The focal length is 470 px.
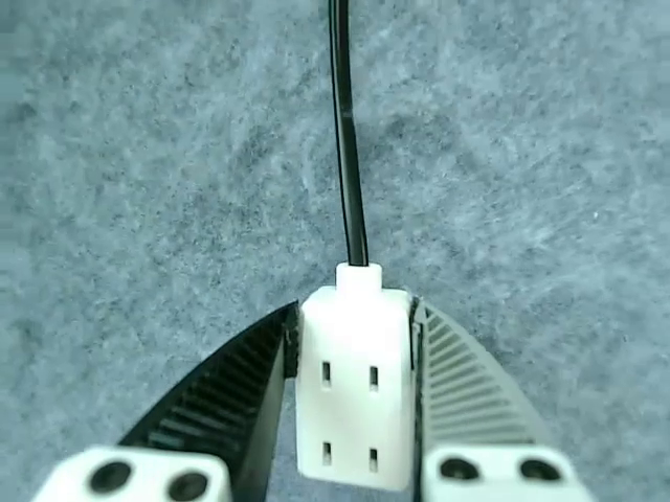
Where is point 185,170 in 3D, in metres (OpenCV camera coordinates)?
(-0.043, -0.023, 0.136)

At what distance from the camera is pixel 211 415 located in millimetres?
84

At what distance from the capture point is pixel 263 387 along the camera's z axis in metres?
0.092

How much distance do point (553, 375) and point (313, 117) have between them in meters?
0.111

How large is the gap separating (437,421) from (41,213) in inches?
5.09

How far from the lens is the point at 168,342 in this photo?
0.155 meters

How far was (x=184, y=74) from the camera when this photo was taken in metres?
0.128

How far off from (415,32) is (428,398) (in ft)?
0.297

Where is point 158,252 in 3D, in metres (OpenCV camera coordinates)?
(-0.054, 0.000, 0.145)

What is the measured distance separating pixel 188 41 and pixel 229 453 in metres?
0.103

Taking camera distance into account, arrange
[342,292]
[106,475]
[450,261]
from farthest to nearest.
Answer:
1. [450,261]
2. [342,292]
3. [106,475]

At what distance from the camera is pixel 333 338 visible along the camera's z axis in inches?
4.43

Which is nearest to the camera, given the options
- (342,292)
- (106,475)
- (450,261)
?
(106,475)

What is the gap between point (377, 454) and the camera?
0.373 feet

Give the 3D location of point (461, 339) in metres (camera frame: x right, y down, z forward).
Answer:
(0.027, 0.019, 0.103)

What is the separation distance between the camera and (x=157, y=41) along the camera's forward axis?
0.410 feet

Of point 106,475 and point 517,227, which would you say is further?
point 517,227

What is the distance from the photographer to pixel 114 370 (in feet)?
0.524

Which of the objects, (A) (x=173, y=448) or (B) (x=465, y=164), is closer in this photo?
(A) (x=173, y=448)

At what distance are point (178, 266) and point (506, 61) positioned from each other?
4.31 inches

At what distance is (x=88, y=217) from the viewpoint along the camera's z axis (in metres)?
0.142

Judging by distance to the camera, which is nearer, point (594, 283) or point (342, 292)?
point (342, 292)

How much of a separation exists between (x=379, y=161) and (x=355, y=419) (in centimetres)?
6.9
